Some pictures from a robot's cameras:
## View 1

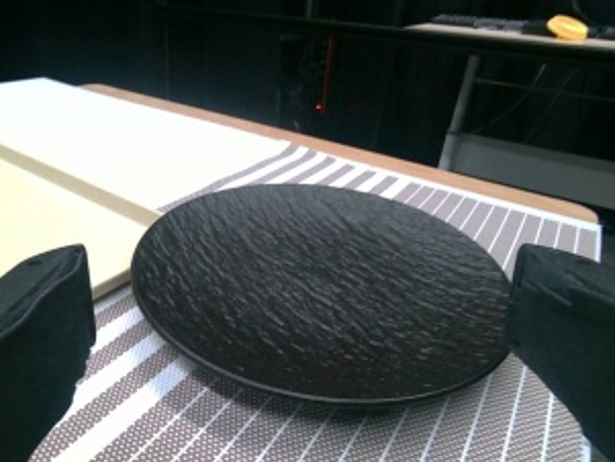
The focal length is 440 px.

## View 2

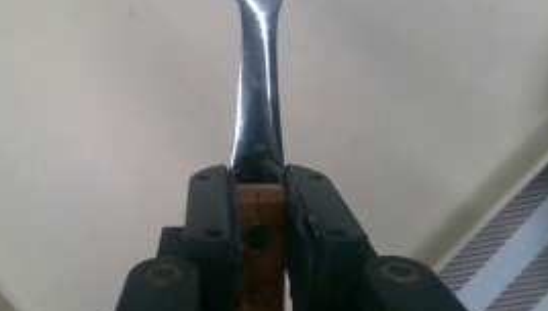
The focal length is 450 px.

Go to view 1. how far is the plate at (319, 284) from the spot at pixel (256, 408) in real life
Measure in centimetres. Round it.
9 cm
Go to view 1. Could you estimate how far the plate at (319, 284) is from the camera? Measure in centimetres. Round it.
26 cm
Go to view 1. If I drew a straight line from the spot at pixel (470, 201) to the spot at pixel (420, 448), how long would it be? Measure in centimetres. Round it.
28 cm
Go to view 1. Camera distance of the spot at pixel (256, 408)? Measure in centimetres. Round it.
19 cm
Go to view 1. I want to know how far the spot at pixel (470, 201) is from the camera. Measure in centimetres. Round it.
42 cm
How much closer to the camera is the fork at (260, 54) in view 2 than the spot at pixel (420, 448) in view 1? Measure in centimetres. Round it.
9 cm
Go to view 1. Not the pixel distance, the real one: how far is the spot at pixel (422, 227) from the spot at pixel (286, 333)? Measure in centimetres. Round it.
14 cm
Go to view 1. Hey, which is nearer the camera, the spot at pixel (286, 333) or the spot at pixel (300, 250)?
the spot at pixel (286, 333)
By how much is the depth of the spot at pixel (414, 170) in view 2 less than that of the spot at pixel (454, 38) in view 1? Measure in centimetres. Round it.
87 cm
